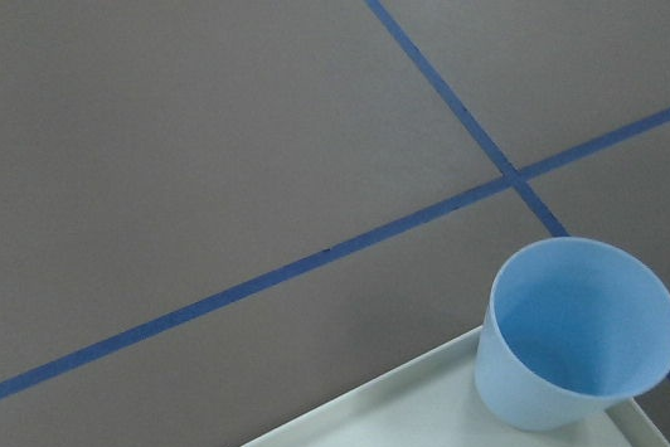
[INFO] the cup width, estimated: 8.7cm
